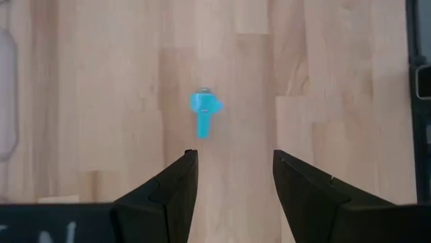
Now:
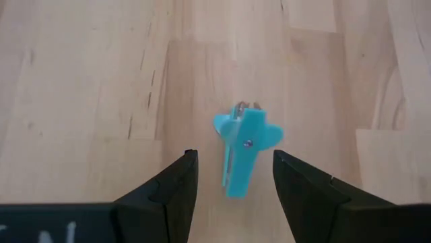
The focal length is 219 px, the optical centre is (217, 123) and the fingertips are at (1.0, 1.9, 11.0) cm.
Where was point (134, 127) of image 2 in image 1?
[145, 103]
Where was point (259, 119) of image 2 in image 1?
[209, 100]
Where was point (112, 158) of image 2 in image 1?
[135, 122]
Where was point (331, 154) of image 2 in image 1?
[259, 113]
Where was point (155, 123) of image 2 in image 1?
[157, 100]
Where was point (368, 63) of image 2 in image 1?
[287, 53]
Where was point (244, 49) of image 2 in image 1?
[206, 50]
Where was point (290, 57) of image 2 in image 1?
[236, 53]
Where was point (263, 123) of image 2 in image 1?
[211, 101]
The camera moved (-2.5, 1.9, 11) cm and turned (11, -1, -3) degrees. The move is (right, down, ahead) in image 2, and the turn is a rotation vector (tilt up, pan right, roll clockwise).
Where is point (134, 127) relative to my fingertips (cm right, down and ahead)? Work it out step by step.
In image 1: (145, 103)
Lens distortion: small
Corrected for the turn = (145, 103) rotated by (-11, 1, 3) degrees = (149, 142)
Parallax in x = 149 - 134 = 15 px
Pixels from centre = 149 - 217 = -68 px
Depth = (focal length * move right - pixels from centre * move ahead) / parallax = (219 * (-2.5) - (-68) * 11) / 15 = (-547.5 - (-748)) / 15 = 200.5 / 15 = 13.4 cm
Right of the camera = (x - centre x) * depth / focal length = (134 - 217) * 13.4 / 219 = -5.1 cm
Down from the camera = (y - centre y) * depth / focal length = (127 - 123) * 13.4 / 219 = 0.2 cm
From the fingertips = (right, down, depth) - fingertips = (-5.1, 0.2, 13.4) - (1.0, 1.9, 11.0) = (-6.1, -1.7, 2.4) cm
Is that point where the fingertips would close? no
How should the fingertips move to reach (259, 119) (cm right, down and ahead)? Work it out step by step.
In image 1: (209, 100)
Lens distortion: small
Corrected for the turn = (209, 100) rotated by (-11, 1, 3) degrees = (213, 142)
Parallax in x = 213 - 259 = -46 px
Pixels from centre = 213 - 217 = -4 px
Depth = (focal length * move right - pixels from centre * move ahead) / parallax = (219 * (-2.5) - (-4) * 11) / (-46) = (-547.5 - (-44)) / (-46) = -503.5 / (-46) = 10.9 cm
Right of the camera = (x - centre x) * depth / focal length = (259 - 217) * 10.9 / 219 = 2.1 cm
Down from the camera = (y - centre y) * depth / focal length = (119 - 123) * 10.9 / 219 = -0.2 cm
From the fingertips = (right, down, depth) - fingertips = (2.1, -0.2, 10.9) - (1.0, 1.9, 11.0) = (1.1, -2.1, -0.1) cm
Is that point where the fingertips would close? no
